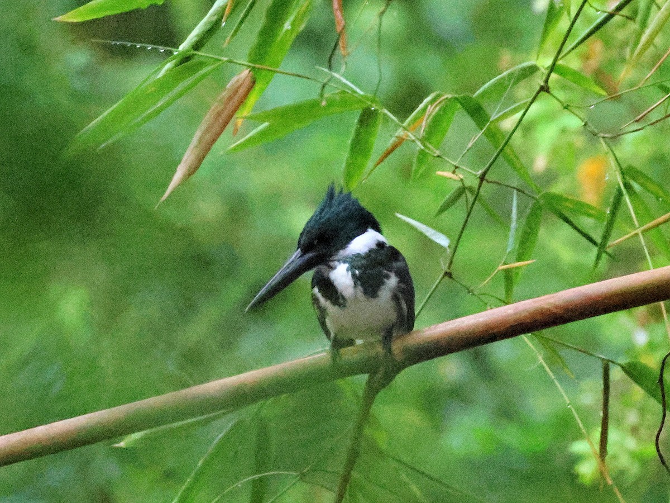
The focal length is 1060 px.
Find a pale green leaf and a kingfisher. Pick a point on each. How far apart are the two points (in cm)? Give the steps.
Pale green leaf: at (361, 146), depth ≈ 73.9 cm
Kingfisher: at (349, 275), depth ≈ 81.8 cm
Gap in the image plane ≈ 9.2 cm
Depth gap = 81.8 - 73.9 = 7.9 cm
Straight-line distance = sqrt(gap in the image plane^2 + depth gap^2) = sqrt(9.2^2 + 7.9^2) = 12.1 cm
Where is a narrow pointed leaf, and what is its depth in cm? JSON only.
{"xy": [142, 104], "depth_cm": 66.6}
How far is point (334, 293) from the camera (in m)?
0.823
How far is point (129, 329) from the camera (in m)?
0.791
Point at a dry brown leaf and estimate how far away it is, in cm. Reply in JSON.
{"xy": [212, 127], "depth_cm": 67.5}
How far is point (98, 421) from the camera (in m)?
0.649
